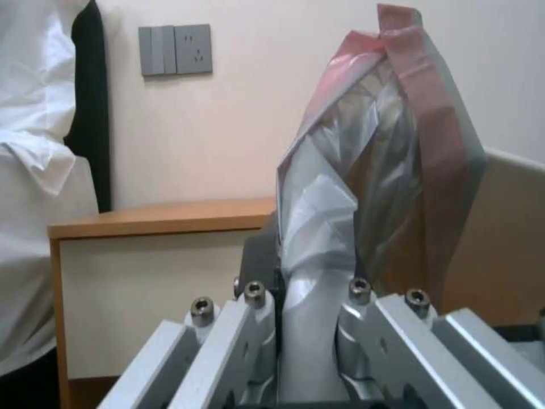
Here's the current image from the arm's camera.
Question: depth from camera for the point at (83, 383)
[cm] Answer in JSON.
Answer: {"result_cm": 40.6}

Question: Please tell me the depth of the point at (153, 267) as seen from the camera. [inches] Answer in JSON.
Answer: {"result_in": 14.6}

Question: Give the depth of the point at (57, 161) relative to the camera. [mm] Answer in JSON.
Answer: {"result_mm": 466}

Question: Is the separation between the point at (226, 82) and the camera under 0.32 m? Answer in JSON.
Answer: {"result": false}

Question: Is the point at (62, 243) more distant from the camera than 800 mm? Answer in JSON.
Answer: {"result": false}

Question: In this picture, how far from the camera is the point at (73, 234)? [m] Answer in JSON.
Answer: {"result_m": 0.362}

